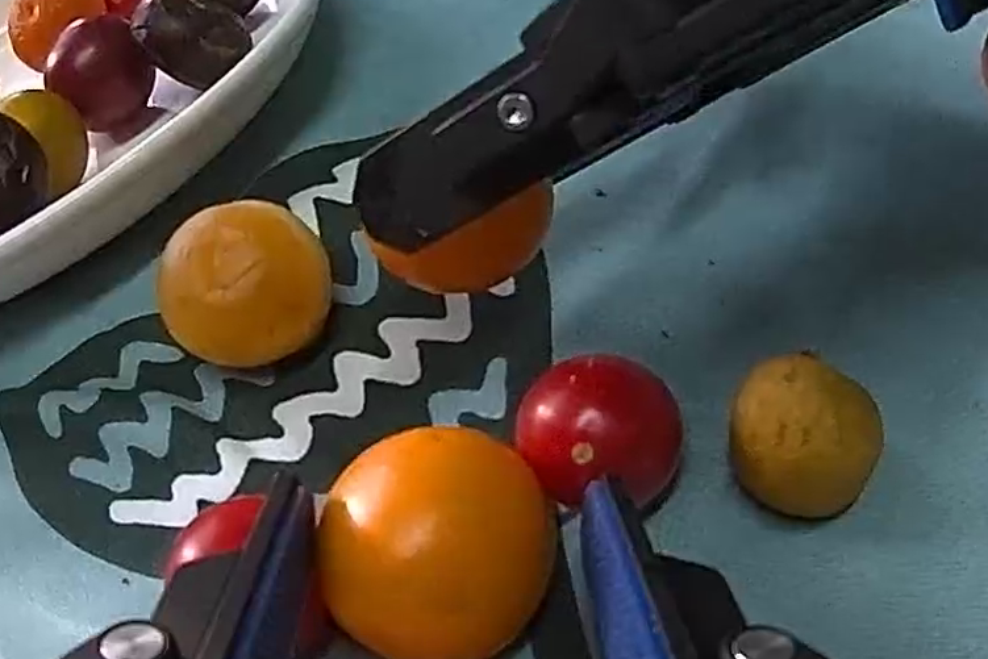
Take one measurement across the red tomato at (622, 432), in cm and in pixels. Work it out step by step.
Physical size ≈ 2.9 cm
Opposite edges: (512, 432), (683, 432)
Size in the image = 683 - 512 = 171 px
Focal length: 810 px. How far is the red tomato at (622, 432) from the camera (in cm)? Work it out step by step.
Distance from the camera = focal length * physical size / size in the image = 810 * 2.9 / 171 = 13.7 cm
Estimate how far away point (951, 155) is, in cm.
17.8
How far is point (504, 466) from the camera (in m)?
0.12
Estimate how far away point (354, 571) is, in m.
0.11
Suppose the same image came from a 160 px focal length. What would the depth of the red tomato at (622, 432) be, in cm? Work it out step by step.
Distance from the camera = focal length * physical size / size in the image = 160 * 2.9 / 171 = 2.7 cm
